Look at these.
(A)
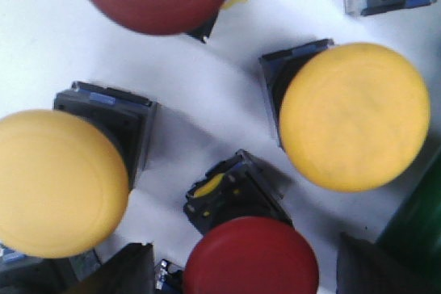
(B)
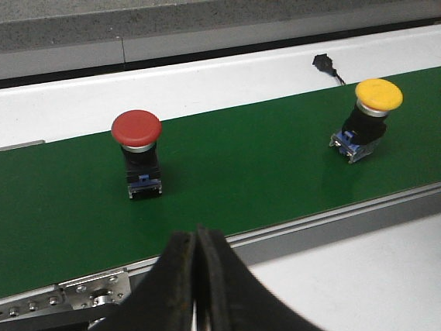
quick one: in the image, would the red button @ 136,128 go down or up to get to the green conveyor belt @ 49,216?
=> down
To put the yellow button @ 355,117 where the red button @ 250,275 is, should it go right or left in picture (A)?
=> left
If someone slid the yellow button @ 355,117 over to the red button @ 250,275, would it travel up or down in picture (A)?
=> down
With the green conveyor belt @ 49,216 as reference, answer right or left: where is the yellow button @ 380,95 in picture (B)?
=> right
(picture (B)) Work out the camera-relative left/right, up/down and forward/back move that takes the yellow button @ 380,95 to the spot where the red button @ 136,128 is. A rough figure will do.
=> left: 8 in, down: 1 in, back: 1 in
